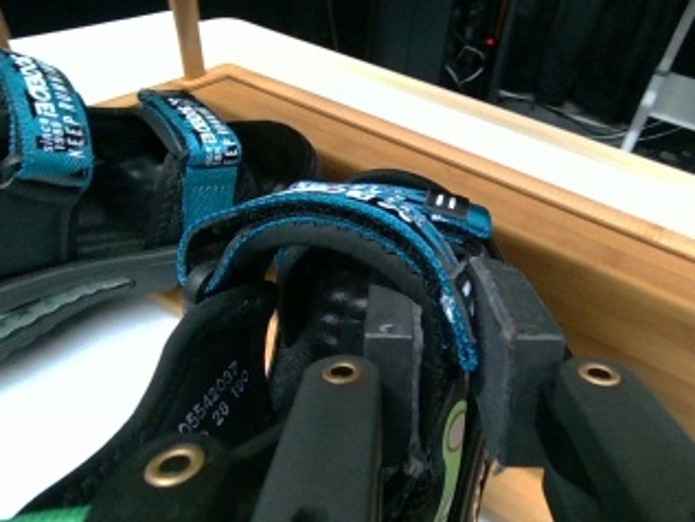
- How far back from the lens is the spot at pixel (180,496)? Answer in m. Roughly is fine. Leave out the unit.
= 0.05
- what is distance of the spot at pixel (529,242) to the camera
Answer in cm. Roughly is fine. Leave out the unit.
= 28
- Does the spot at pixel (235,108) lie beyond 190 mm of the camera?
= yes
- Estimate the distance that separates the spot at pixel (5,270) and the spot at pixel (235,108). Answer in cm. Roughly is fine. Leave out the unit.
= 25
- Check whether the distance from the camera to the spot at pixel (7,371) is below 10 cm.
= no
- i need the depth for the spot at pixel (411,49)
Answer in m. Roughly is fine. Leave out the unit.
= 1.75
